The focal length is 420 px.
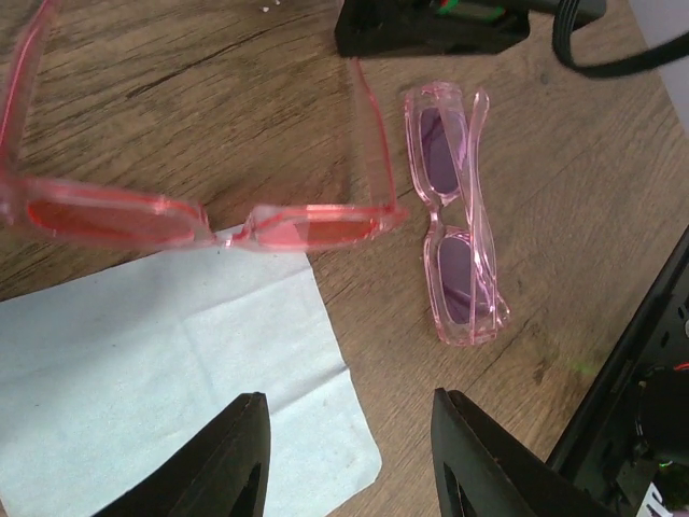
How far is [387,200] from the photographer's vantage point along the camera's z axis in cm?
22.9

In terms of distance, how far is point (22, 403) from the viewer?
146mm

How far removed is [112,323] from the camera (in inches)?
6.35

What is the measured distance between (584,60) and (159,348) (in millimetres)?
370

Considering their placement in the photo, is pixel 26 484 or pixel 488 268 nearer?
pixel 26 484

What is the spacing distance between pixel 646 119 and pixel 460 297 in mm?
289

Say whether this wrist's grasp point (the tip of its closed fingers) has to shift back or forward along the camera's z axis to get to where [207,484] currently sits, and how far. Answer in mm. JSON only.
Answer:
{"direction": "back", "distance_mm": 34}

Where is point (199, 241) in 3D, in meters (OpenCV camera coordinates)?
(-0.062, -0.009, 0.176)

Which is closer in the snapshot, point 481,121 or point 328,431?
point 328,431

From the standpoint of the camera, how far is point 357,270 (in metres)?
0.216

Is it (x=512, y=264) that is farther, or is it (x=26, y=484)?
(x=512, y=264)

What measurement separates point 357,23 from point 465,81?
99 mm

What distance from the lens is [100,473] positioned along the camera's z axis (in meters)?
0.155

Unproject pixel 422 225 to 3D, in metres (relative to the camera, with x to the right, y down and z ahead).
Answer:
(0.042, -0.021, 0.239)

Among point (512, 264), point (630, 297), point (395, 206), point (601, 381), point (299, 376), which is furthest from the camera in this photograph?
point (630, 297)

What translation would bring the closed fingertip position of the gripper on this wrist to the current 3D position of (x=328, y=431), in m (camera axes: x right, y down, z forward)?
(-0.010, 0.046, 0.105)

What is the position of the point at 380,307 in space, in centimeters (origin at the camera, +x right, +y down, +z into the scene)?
(1.7, 2.4, 22.1)

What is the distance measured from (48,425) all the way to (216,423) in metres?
0.115

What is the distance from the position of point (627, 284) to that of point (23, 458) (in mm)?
389

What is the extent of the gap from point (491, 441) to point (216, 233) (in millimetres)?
147

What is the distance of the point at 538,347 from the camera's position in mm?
277

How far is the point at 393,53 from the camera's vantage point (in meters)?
0.182

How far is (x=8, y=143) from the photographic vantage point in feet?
0.497

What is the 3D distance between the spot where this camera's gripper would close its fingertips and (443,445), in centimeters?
2.1

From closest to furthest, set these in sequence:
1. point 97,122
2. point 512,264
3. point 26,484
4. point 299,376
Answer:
point 26,484 → point 97,122 → point 299,376 → point 512,264

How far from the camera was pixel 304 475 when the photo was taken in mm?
192

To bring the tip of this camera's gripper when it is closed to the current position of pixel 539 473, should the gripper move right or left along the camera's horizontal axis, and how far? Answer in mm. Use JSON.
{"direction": "right", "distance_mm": 26}
